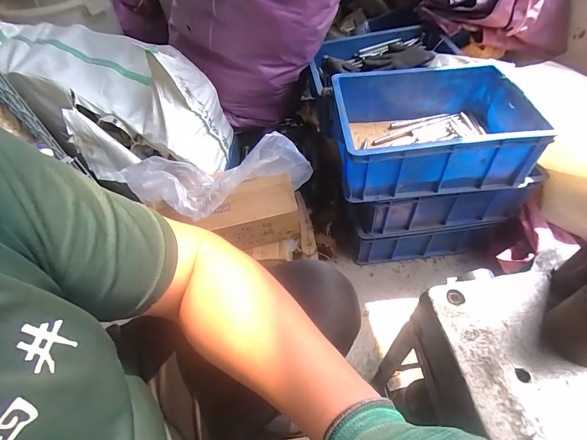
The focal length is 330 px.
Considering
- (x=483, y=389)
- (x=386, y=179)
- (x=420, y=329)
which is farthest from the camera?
(x=386, y=179)

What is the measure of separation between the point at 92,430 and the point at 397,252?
81.2 cm

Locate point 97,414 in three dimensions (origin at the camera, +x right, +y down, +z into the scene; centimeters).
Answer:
(-14.2, 14.1, 23.9)

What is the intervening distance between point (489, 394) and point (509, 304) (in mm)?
116

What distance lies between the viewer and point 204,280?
336 mm

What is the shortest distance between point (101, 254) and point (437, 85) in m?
0.823

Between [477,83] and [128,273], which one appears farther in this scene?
[477,83]

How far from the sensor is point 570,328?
14.06 inches

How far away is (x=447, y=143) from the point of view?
0.620 m

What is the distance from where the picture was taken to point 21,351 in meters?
0.194

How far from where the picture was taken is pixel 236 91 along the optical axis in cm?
96.7

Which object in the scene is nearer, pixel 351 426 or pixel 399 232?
pixel 351 426

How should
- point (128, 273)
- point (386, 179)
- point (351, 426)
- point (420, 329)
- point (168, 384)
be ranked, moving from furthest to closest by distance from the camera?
point (386, 179)
point (420, 329)
point (168, 384)
point (128, 273)
point (351, 426)

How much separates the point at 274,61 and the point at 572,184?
2.498ft

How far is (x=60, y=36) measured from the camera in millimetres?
1001

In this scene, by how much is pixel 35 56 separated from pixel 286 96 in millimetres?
688

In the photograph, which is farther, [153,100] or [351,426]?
[153,100]

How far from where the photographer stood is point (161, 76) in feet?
2.528

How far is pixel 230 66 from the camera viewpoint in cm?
89.6

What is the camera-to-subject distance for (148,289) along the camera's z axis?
0.299m

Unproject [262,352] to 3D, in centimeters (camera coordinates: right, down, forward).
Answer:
(-2.7, 11.6, 28.6)

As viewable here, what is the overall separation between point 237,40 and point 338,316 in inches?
29.17

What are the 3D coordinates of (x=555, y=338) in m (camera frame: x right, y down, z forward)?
(0.297, 0.135, 0.374)
